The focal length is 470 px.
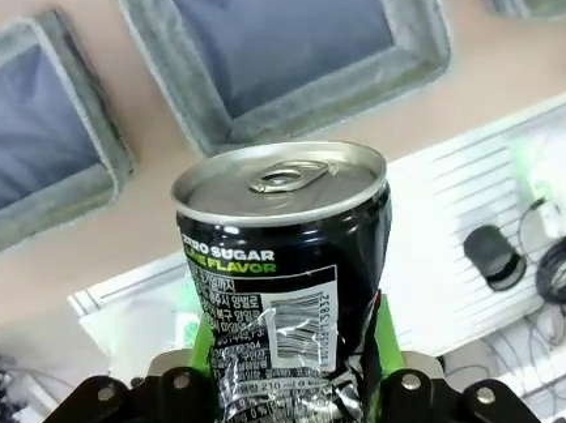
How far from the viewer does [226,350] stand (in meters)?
0.115

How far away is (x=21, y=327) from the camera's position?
5.758 ft

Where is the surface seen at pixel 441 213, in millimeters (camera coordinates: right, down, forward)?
(273, 4, 792)

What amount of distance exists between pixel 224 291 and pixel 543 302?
101.5 cm

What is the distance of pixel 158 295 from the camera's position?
0.803m

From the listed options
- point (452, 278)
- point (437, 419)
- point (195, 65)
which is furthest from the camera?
point (452, 278)

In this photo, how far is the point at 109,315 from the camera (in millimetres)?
817

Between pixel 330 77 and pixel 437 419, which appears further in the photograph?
pixel 330 77

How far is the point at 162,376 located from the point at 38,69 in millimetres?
491

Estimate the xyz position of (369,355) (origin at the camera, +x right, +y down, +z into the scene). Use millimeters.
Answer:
(23, 38, 121)

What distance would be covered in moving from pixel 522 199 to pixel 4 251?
0.816 m

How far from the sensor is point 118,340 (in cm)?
77.2

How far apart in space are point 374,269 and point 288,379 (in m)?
0.035

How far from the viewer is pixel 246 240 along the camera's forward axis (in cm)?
10.1

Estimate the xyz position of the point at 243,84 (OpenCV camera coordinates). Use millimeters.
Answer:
(-43, -141, 514)

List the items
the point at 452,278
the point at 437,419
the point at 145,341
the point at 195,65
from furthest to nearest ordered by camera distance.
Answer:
the point at 452,278
the point at 145,341
the point at 195,65
the point at 437,419

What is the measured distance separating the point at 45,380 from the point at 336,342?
7.350 ft

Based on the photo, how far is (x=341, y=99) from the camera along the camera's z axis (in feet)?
1.707

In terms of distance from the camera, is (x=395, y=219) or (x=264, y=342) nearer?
(x=264, y=342)

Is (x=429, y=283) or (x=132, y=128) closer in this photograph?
(x=132, y=128)

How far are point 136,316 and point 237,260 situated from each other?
748 mm

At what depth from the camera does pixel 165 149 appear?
0.546 metres

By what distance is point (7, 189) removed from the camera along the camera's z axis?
1.789 ft
